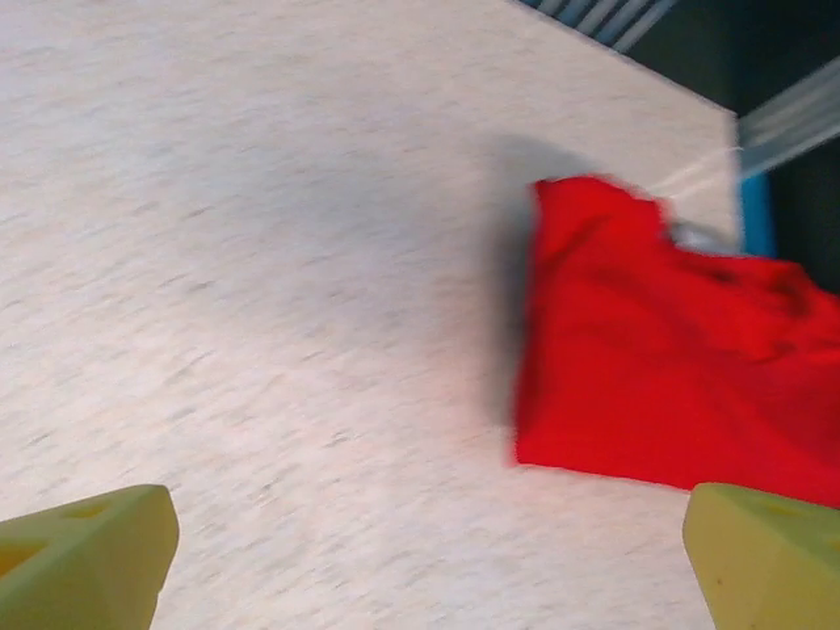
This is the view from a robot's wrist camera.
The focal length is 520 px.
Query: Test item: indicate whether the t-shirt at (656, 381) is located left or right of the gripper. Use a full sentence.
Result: Relative to my fingers, the t-shirt at (656, 381) is on my right.
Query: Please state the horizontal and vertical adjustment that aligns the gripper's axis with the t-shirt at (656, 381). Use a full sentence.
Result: To line the gripper up with the t-shirt at (656, 381) in its own frame, it should move 11.6 cm right and 6.9 cm down.
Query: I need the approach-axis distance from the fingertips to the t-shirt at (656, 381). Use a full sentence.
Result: To be level with the t-shirt at (656, 381), the gripper must still advance 14.9 cm.
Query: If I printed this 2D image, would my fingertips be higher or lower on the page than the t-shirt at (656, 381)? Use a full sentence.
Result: The fingertips are lower in the 2D image.
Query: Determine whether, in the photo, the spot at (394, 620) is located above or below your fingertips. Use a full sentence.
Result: In the photo, the spot at (394, 620) is below the fingertips.
